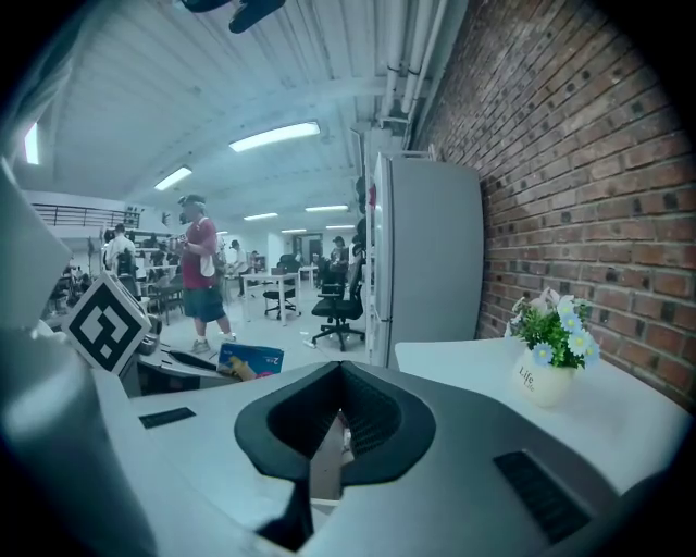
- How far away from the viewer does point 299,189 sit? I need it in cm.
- Point 299,189 sits about 339.6 centimetres away.
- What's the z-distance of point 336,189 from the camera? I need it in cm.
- I'd estimate 346.7 centimetres.
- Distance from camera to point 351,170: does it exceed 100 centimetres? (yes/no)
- Yes.
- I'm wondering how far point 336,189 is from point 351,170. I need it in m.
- Around 0.618 metres, point to point.
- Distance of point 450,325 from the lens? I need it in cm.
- Looks like 81.2 centimetres.
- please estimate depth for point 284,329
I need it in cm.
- It's about 230.4 centimetres away.
